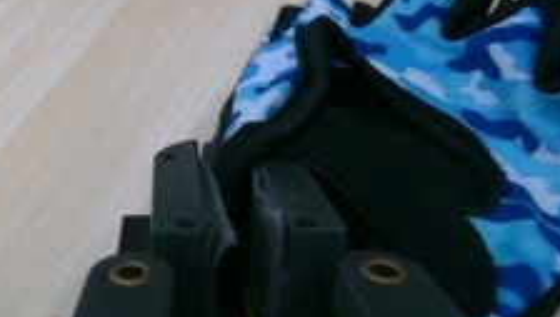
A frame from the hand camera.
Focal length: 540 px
> what depth is the glove at (x=451, y=121) at
[cm] Tell me briefly.
Depth: 11.8cm.
> If you stretched a string from the spot at (x=118, y=31) straight to the glove at (x=451, y=121), how long would it be in cm? Tell me briefly.
roughly 12.9cm
> Compute the depth of the spot at (x=256, y=1) in camera coordinates. [cm] Tell me briefly.
Approximately 20.2cm.
> The spot at (x=118, y=31) and the spot at (x=283, y=83): which one is nearer to the camera? Tell me briefly.
The spot at (x=283, y=83) is the nearer one.
> Checking: how far is the spot at (x=83, y=56) from my camera right now in cm? Tell me briefly.
Estimated at 19.0cm.
> is the spot at (x=508, y=156) behind the spot at (x=113, y=51) depth-wise
Write 1 for yes and 0 for no.
0
